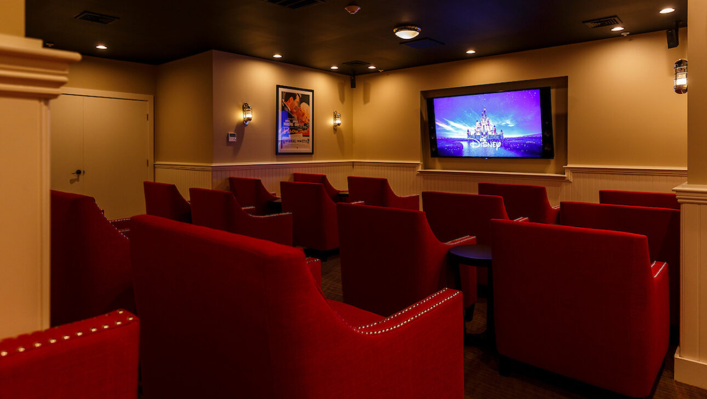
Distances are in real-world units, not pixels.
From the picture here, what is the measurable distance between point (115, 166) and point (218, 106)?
2078 mm

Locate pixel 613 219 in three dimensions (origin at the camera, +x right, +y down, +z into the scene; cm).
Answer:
(179, 14, 308)

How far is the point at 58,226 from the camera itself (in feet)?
7.86

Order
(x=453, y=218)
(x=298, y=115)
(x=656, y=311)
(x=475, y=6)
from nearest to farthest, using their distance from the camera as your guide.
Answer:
(x=656, y=311)
(x=453, y=218)
(x=475, y=6)
(x=298, y=115)

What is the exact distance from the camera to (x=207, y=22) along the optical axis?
536 centimetres

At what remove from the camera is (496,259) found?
93.5 inches

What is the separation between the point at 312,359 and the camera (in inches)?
47.9

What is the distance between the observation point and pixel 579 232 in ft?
6.72

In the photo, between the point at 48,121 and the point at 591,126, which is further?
the point at 591,126

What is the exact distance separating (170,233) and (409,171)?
282 inches

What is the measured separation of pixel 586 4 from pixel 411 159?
402 centimetres

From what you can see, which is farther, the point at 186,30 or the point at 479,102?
the point at 479,102

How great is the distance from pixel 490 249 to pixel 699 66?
1.51 metres

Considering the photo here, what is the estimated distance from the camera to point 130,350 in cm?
87

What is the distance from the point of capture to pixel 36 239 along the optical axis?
0.90 metres

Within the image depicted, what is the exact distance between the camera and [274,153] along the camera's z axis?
7.63 meters

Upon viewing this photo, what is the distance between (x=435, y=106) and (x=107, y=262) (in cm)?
650

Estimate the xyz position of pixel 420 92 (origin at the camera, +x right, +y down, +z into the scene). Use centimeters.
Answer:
(121, -194, 813)

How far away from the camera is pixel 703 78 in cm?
233

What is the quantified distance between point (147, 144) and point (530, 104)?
6342mm

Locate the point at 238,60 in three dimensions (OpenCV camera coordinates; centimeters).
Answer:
(-181, -219, 699)

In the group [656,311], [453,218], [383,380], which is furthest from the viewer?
[453,218]

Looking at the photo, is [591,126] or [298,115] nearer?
[591,126]
